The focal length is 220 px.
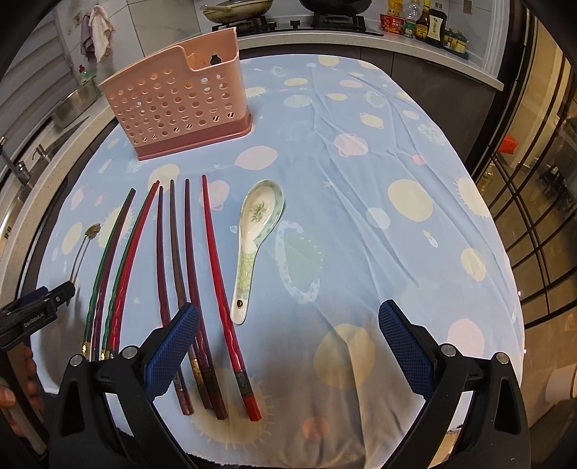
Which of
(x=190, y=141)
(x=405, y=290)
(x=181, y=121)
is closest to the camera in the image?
(x=405, y=290)

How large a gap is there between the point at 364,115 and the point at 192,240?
0.284 meters

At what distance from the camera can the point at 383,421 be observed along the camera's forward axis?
0.107 meters

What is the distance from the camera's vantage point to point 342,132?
253 millimetres

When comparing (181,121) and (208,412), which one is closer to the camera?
(208,412)

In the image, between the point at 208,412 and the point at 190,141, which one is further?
the point at 190,141

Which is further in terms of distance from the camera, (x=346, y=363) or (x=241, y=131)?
(x=241, y=131)

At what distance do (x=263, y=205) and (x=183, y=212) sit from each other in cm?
8.9

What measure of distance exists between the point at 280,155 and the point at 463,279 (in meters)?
0.226

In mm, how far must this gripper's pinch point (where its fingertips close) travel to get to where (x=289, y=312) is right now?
29

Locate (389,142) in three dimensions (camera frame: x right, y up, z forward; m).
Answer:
(0.125, 0.127, 0.243)

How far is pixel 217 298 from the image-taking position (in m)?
0.163

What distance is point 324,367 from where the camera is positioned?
133mm

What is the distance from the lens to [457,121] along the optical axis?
66.2 centimetres

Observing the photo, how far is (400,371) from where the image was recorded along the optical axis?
125 mm

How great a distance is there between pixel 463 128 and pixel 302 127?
952 millimetres

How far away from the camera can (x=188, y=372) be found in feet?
0.441

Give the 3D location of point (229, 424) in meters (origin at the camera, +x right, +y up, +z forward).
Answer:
(-0.043, -0.128, 0.114)

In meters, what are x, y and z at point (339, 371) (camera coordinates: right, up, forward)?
(0.034, -0.087, 0.131)

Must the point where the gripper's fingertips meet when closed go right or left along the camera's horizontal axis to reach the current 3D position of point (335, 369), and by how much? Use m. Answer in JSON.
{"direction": "right", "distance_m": 0.030}

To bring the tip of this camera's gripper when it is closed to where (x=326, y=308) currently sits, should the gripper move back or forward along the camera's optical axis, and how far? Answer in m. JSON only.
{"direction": "forward", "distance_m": 0.025}

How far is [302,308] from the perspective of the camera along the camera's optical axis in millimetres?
156

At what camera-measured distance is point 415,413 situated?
106mm

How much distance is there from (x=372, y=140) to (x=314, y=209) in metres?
0.136

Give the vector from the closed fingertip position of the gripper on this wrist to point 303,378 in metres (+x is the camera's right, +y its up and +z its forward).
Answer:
(0.008, -0.055, 0.001)

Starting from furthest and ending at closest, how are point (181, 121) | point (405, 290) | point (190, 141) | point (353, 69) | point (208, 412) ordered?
point (353, 69)
point (190, 141)
point (181, 121)
point (405, 290)
point (208, 412)

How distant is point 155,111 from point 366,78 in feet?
1.346
